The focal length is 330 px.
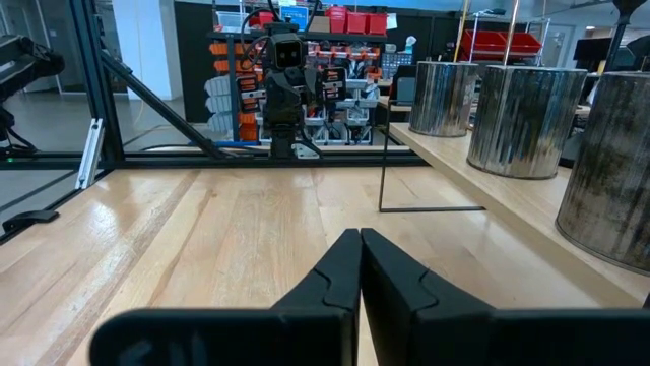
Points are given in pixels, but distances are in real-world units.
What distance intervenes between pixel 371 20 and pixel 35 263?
7.960 feet

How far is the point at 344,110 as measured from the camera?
244.4 centimetres

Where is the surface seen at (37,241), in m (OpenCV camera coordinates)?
(-0.387, 0.075, 0.436)

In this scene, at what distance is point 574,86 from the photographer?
0.25 metres

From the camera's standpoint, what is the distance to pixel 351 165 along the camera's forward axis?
76.9 centimetres

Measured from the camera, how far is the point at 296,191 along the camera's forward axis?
62.2 cm

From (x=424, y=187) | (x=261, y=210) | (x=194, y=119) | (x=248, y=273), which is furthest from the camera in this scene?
(x=194, y=119)

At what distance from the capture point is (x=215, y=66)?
107.35 inches

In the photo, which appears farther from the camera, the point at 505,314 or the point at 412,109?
the point at 412,109

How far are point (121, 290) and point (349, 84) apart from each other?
7.271 feet

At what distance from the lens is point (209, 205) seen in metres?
0.55

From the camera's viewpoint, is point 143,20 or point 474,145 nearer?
point 474,145

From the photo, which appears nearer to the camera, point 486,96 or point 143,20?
point 486,96

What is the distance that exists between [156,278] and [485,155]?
0.37 m

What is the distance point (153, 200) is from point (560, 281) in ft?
1.99

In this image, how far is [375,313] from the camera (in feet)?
0.28

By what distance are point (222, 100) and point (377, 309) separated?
9.723 feet

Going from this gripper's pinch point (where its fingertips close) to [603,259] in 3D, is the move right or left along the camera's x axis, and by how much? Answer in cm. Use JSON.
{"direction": "right", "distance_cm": 13.3}

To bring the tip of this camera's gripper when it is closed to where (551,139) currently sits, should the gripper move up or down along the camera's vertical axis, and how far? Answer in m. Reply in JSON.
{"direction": "up", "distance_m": 0.055}

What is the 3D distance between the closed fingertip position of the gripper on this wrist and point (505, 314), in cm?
7.5

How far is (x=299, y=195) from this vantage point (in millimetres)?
607

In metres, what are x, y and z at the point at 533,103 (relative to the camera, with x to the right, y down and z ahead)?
(0.161, -0.064, 0.256)

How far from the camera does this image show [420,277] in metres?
0.07

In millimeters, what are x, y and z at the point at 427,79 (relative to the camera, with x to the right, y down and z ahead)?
(124, -131, 410)

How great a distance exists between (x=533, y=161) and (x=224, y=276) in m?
0.33

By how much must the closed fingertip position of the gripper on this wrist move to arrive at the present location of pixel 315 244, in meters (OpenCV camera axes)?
(-0.027, 0.062, 0.344)

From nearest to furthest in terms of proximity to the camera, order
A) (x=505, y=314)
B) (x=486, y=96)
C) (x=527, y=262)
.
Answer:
(x=505, y=314) → (x=486, y=96) → (x=527, y=262)
